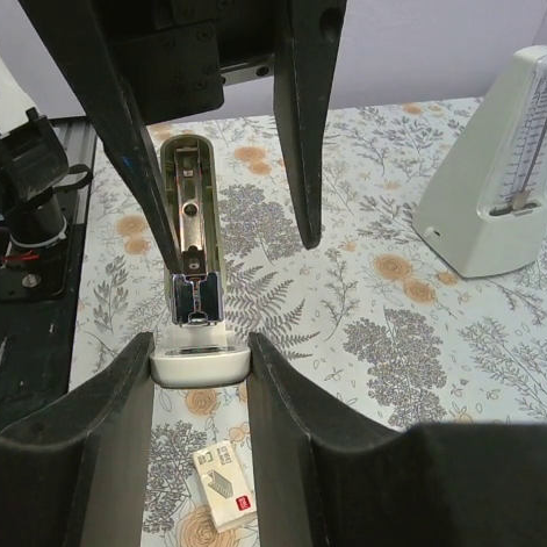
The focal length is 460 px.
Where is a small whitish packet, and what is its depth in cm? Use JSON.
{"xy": [231, 499], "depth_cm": 31.1}
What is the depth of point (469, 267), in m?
0.457
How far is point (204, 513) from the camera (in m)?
0.322
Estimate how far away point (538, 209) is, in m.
0.436
